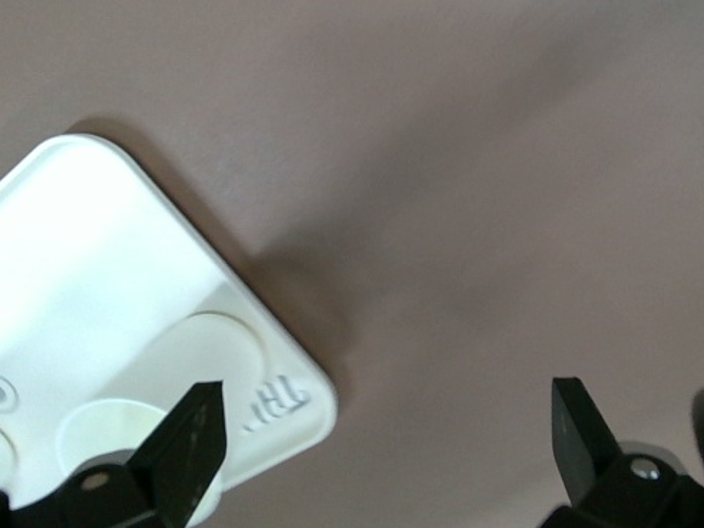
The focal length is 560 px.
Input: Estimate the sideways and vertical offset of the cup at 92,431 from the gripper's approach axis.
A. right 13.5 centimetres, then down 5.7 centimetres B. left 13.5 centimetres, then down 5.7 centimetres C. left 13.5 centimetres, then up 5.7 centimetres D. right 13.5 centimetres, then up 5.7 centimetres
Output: B. left 13.5 centimetres, then down 5.7 centimetres
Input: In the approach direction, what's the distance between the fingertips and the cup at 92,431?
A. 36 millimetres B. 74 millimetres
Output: B. 74 millimetres
